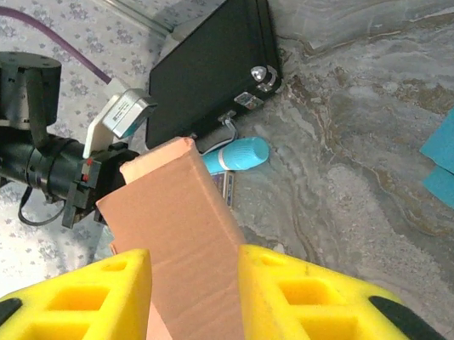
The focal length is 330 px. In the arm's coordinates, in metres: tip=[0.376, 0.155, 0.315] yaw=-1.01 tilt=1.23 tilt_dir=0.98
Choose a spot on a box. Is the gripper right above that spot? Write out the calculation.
Box: at (182, 222)
Where the gripper would land: right of the picture
Error right in the picture: about -0.024 m
Error up in the picture: about 0.021 m
Picture right, in the arm's axes = (cos(yaw), sin(yaw)) = (cos(-1.01), sin(-1.01)) = (0.532, -0.847)
Picture up, in the arm's axes = (-sin(yaw), cos(yaw)) = (0.847, 0.532)
Move = error right * picture right + error up * picture up = -0.024 * (0.532, -0.847) + 0.021 * (0.847, 0.532) = (0.005, 0.032) m
New position = tip + move = (0.376, 0.155) + (0.005, 0.032) = (0.381, 0.187) m
Distance to move = sqrt(0.005^2 + 0.032^2) = 0.032 m
Lined up (within 0.02 m)? 0.032 >= 0.02, so no
